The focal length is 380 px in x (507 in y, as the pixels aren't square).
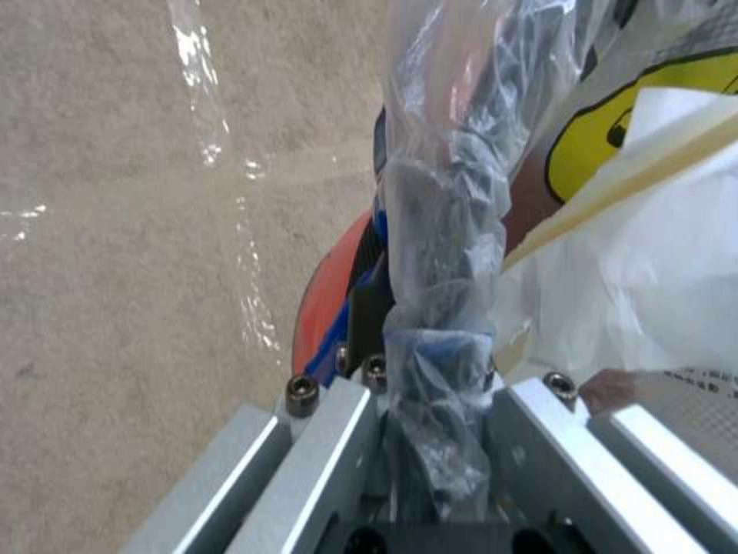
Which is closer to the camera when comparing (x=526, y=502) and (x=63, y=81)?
(x=526, y=502)

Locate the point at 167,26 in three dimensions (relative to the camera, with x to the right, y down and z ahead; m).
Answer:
(-0.284, -0.263, 0.523)

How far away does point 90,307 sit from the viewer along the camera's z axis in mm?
408

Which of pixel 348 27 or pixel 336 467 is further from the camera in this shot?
pixel 348 27

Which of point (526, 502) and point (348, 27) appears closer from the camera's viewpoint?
point (526, 502)

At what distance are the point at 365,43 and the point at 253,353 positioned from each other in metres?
0.456

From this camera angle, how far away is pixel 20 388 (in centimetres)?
36.9

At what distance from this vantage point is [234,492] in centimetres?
7.1

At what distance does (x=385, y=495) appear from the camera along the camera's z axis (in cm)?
9.3

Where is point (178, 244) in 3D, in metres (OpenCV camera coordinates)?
(-0.236, -0.030, 0.462)

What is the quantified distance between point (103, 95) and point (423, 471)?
1.808 feet

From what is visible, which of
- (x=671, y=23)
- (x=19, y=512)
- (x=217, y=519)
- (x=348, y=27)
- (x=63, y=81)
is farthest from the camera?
(x=348, y=27)

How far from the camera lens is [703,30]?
12.1 centimetres

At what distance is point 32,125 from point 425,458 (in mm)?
547

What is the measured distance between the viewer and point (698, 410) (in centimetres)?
17.1

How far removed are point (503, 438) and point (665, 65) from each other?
0.385 feet

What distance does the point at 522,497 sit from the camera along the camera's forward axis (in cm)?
8.5

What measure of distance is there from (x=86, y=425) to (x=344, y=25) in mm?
580

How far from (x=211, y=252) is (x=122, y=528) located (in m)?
0.241

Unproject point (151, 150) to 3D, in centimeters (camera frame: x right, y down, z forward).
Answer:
(-27.9, -12.0, 47.5)

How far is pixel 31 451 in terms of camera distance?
0.362m

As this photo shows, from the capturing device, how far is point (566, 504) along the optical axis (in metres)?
0.072

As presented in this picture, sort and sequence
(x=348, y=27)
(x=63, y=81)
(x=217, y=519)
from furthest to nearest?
(x=348, y=27)
(x=63, y=81)
(x=217, y=519)
